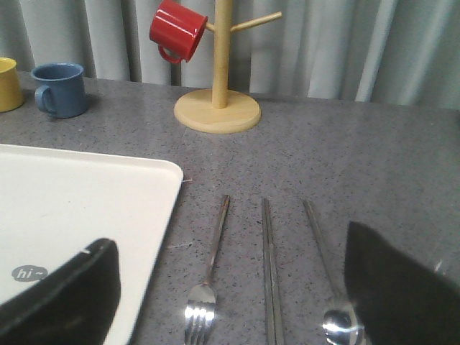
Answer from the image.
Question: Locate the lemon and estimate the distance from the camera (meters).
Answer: This photo doesn't show any lemon.

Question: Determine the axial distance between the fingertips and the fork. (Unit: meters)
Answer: 0.174 m

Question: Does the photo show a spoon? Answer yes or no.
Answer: yes

